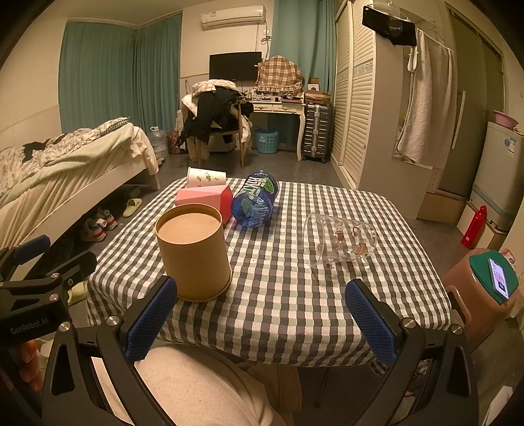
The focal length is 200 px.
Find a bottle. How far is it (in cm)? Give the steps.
Pixel: (252, 207)
Edge pixels: (237, 193), (273, 204)
Apparent span = √((273 - 237)² + (204 - 193)²) = 38 px
Real span ≈ 6.4 cm
Depth = focal length × real span / apparent span = 200 × 6.4 / 38 = 33.7 cm
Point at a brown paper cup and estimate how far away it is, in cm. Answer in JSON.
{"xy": [199, 266], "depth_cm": 19.4}
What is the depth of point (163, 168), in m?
2.132
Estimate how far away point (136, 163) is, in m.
1.294
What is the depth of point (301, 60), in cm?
199.4
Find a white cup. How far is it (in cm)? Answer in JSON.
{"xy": [199, 178], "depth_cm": 39.4}
